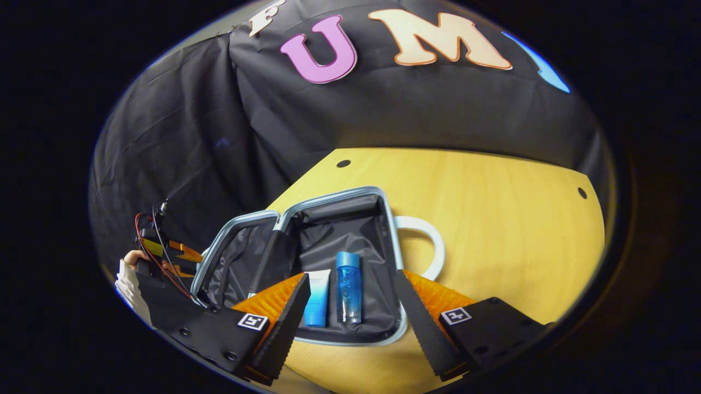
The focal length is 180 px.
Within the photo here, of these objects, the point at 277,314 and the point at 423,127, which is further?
the point at 423,127

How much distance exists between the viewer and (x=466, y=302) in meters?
0.077

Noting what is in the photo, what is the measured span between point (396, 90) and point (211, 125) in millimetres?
894

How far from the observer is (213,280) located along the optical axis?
0.285m

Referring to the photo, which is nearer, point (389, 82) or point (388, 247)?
point (388, 247)

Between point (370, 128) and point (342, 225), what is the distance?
1.421ft

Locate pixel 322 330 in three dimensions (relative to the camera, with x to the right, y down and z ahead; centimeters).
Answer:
(-4.4, 22.4, 20.5)

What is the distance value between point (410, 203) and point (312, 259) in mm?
261

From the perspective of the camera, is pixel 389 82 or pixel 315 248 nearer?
pixel 315 248

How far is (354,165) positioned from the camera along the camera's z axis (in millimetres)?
630

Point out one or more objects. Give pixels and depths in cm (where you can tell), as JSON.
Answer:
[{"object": "yellow wooden table", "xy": [492, 219], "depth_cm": 28.4}, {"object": "tube", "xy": [317, 298], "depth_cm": 24.6}, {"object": "blue bottle", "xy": [348, 287], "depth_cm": 24.4}, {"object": "small suitcase", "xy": [350, 230], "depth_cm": 36.0}, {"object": "white handle", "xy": [430, 246]}]

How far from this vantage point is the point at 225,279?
0.919 ft

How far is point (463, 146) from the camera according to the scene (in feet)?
1.548

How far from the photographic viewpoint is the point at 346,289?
24.2 centimetres

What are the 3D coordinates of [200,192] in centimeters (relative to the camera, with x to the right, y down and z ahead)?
(-83.2, -6.5, 70.9)

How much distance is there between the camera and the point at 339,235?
359 mm

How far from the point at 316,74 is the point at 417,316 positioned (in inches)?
29.40

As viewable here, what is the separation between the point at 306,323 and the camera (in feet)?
0.682
